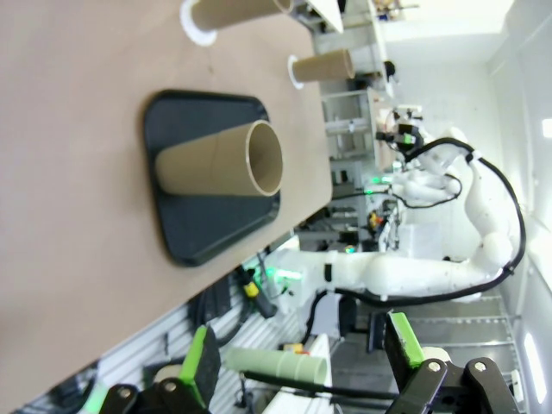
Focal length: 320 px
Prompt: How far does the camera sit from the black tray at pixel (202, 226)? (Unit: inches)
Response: 19.1 inches

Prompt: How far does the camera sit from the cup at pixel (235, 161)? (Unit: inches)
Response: 12.8 inches

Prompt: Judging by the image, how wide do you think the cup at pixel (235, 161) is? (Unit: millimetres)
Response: 72 millimetres

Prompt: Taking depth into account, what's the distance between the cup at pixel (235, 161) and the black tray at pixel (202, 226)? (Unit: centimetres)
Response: 19.3 centimetres

